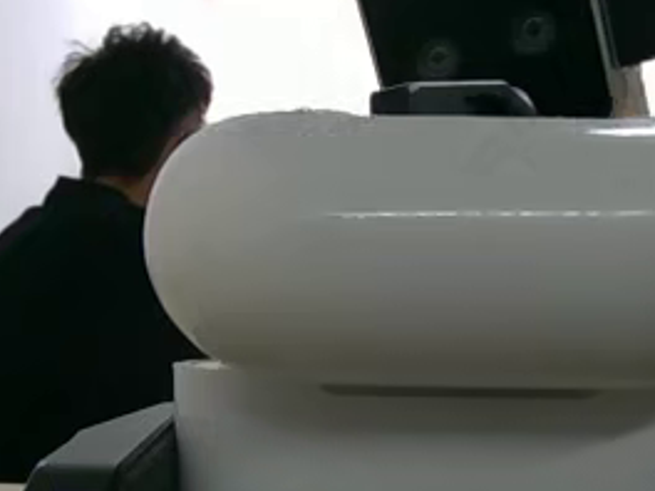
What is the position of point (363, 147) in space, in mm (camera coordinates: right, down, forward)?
(3, -8, 79)

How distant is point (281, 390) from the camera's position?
0.280 ft

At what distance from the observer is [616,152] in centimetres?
7.8

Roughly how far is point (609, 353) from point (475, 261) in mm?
13

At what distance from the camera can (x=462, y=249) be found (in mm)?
76

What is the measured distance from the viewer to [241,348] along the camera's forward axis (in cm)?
8.0

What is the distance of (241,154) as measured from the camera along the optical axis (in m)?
0.078

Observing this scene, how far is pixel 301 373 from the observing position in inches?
3.21

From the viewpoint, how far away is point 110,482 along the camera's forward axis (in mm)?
75

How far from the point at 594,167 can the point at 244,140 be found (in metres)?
0.027

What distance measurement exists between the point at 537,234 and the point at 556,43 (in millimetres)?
116

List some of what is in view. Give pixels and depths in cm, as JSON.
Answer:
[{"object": "white case", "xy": [457, 430], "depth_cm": 8.3}]

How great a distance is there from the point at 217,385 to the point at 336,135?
0.024 metres

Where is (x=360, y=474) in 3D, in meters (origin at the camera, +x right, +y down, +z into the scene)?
(0.003, 0.020, 0.084)

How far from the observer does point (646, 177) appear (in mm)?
76
